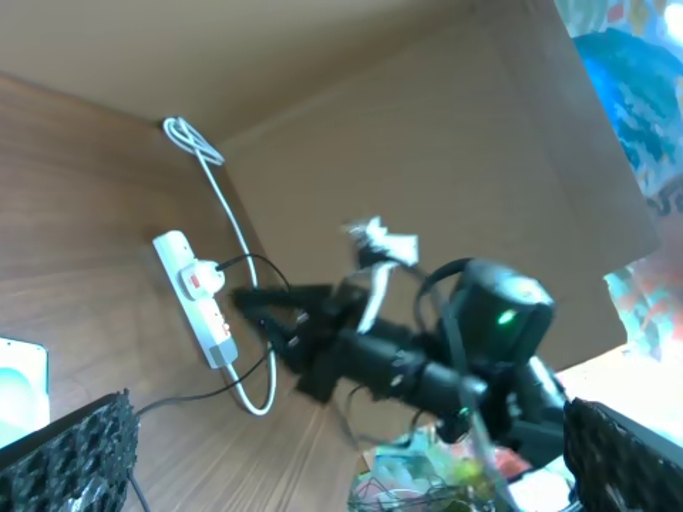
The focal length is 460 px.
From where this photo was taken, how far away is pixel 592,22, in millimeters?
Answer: 2360mm
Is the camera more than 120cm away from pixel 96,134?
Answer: no
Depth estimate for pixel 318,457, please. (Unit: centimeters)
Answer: 84.4cm
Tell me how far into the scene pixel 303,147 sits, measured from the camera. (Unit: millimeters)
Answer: 1019mm
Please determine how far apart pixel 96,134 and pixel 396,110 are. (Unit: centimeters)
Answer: 57.9cm
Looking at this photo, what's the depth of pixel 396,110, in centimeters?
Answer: 97.2cm
